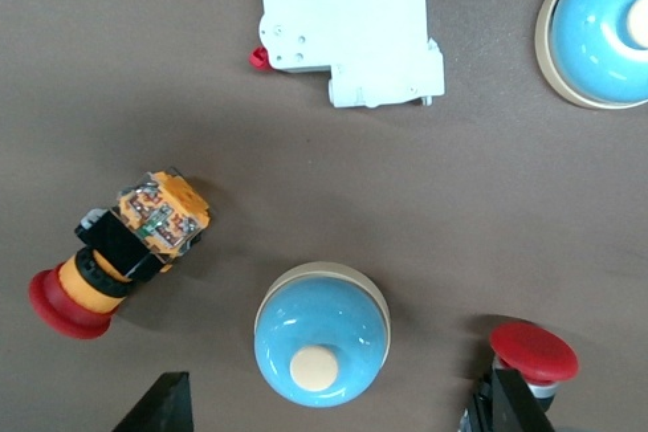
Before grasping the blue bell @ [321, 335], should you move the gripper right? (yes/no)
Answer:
No.
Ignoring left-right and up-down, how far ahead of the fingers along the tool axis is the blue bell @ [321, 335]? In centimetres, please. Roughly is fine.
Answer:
5 cm more.
